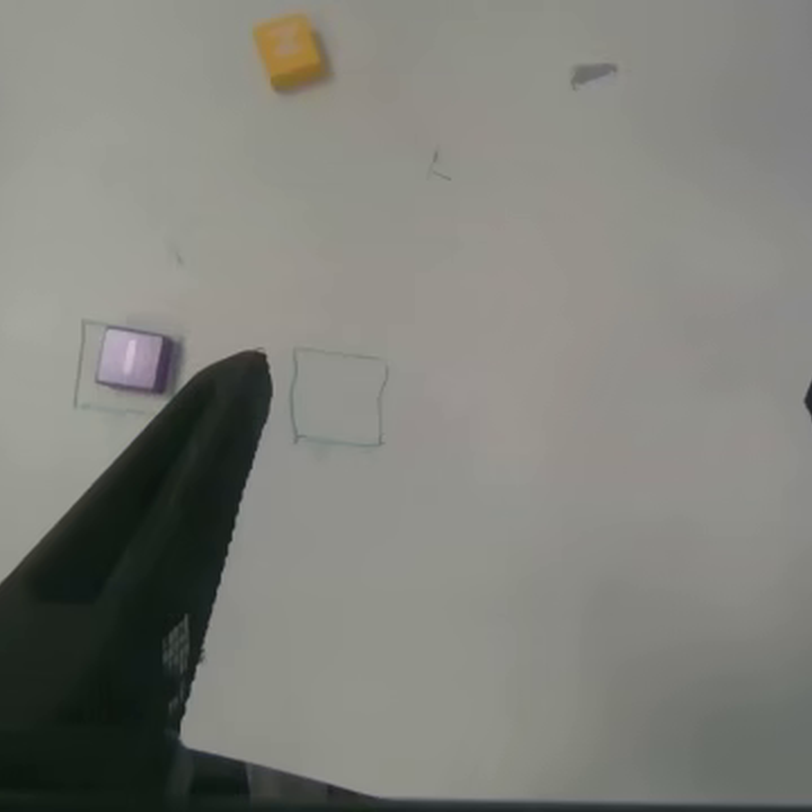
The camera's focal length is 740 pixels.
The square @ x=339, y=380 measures 5 cm across.
